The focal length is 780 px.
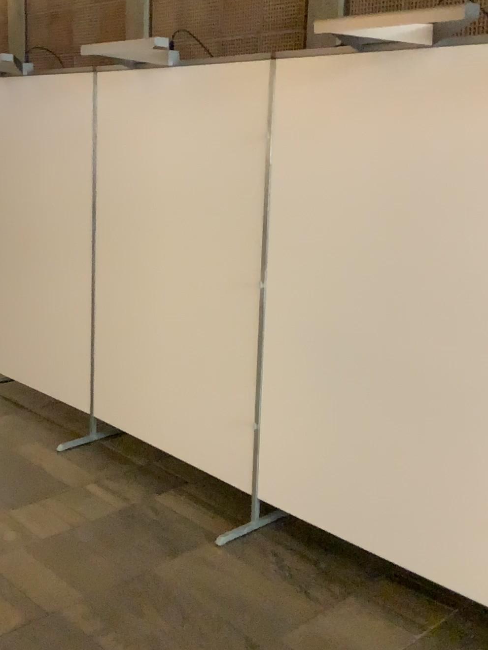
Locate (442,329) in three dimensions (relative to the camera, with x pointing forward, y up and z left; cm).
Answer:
(262, -1, -66)

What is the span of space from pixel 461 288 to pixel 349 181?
1.84 ft

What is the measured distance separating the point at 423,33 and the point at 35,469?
268cm

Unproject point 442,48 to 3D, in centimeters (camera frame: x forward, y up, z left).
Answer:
(247, 89, -64)

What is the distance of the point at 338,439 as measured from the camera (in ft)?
9.85

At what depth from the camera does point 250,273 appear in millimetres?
3195

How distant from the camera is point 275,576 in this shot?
3.03m

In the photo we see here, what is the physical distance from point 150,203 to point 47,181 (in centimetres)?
93

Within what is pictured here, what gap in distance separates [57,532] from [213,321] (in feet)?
3.52

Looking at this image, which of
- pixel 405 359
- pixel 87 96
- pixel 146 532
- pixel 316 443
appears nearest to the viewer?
pixel 405 359

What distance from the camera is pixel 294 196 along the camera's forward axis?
2.98 m

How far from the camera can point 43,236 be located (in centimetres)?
432

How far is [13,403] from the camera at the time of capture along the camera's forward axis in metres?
4.71

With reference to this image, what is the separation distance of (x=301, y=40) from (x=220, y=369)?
1425mm

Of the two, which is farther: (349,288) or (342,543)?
(342,543)

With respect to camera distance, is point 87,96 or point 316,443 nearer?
point 316,443

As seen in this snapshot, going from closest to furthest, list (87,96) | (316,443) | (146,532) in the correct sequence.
1. (316,443)
2. (146,532)
3. (87,96)

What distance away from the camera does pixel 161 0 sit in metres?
3.73

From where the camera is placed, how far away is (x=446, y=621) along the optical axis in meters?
2.78

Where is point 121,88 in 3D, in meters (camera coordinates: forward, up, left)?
(3.69, 1.14, 0.59)

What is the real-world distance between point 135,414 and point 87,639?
1430 millimetres

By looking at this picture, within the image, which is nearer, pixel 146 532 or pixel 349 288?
pixel 349 288

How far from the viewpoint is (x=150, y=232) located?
363 centimetres
